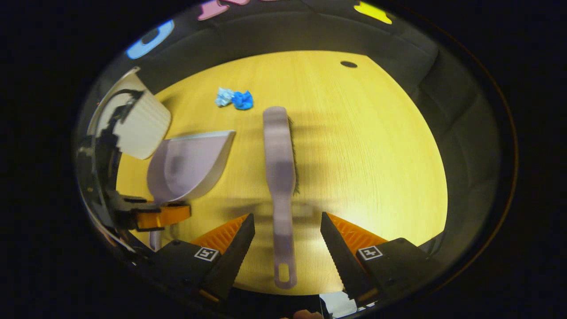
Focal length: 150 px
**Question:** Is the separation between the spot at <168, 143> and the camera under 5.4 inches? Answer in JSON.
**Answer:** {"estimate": false}

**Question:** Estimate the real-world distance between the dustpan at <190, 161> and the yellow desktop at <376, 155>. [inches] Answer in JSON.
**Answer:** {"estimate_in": 13.5}

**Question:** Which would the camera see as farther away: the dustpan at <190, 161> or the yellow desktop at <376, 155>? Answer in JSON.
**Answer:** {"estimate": "dustpan"}

